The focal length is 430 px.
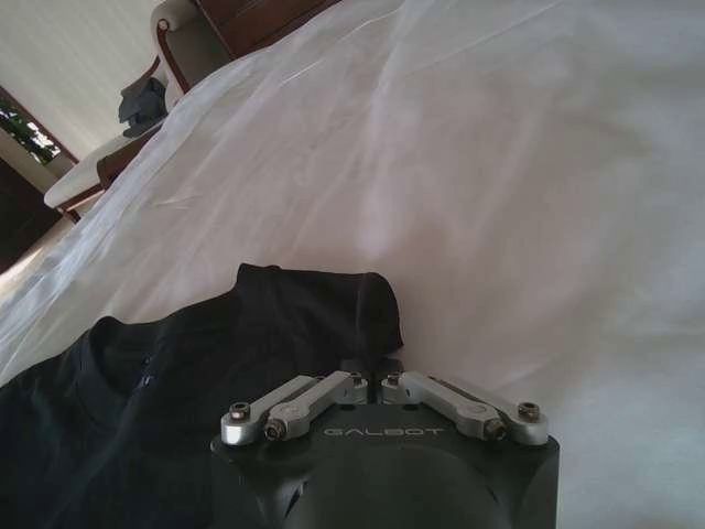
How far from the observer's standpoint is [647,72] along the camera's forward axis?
0.25 m

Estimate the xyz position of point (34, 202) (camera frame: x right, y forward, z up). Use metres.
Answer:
(-3.143, 4.278, 0.670)

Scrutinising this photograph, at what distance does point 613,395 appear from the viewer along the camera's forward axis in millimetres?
153

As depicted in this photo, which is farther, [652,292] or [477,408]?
[652,292]

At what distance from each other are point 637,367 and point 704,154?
11.5cm

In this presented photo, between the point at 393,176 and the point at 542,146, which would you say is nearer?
the point at 542,146

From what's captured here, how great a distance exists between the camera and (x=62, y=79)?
3.35 meters

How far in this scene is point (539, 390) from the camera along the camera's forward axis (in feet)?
0.55

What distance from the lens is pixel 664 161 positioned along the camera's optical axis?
0.673 ft

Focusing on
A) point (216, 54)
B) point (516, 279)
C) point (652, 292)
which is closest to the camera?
point (652, 292)

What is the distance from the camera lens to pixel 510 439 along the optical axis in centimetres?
11.7

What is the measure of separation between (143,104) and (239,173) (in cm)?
281.4

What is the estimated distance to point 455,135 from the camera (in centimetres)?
30.7

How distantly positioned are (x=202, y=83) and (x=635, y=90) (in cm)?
112.7

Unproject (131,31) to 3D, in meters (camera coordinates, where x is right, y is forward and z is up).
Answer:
(-1.532, 3.020, 1.686)

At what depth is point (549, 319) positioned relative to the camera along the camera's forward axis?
0.18 metres

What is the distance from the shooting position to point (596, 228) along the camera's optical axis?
200mm

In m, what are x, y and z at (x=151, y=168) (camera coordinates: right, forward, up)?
(-0.330, 0.721, 0.170)

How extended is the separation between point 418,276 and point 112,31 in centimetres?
369.6

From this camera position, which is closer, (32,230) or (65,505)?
(65,505)

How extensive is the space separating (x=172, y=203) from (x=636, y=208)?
1.627 ft

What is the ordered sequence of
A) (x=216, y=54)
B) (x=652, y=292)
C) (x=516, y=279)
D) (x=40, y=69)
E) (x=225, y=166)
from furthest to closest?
(x=40, y=69)
(x=216, y=54)
(x=225, y=166)
(x=516, y=279)
(x=652, y=292)

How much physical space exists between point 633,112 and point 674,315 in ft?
0.44
